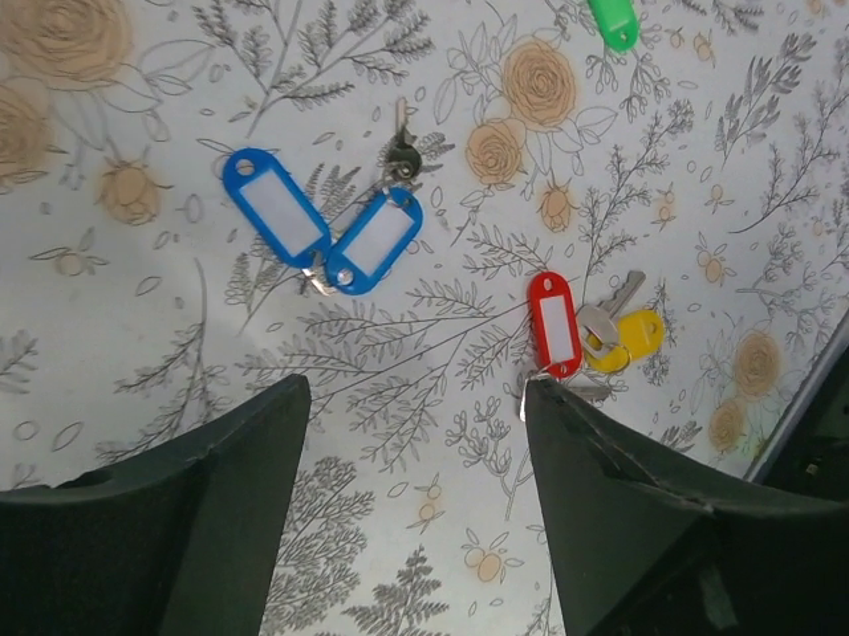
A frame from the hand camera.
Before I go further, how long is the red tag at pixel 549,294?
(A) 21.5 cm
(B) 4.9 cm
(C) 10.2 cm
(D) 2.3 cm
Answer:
B
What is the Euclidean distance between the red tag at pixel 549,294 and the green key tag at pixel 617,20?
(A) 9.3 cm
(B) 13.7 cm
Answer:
B
